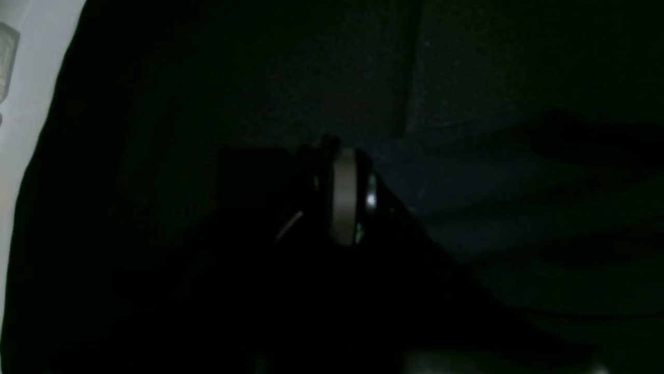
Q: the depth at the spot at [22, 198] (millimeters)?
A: 155 millimeters
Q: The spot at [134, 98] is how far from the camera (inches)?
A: 6.7 inches
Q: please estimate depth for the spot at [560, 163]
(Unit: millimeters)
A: 169 millimeters
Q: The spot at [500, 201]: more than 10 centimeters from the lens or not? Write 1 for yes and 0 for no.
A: 1
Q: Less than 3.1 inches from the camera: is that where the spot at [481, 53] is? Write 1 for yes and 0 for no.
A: 0
